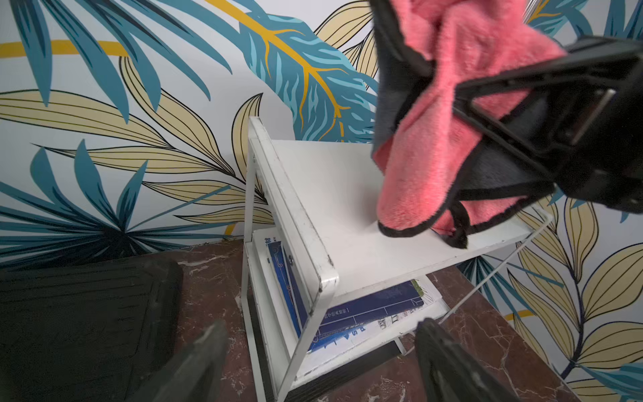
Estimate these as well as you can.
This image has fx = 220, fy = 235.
> Find out if the spot at (53, 81) is farther than 0.73m from the camera
Write 1 for yes and 0 for no.
0
> How do the spot at (379, 387) and the spot at (382, 266) compare, which is closer to the camera?
the spot at (382, 266)
> Is the spot at (538, 305) more remote from the camera than the spot at (294, 60)? Write 1 for yes and 0 for no.
1
> Is the spot at (293, 317) farther from the camera than the spot at (235, 263)? Write 1 for yes and 0 for no.
0
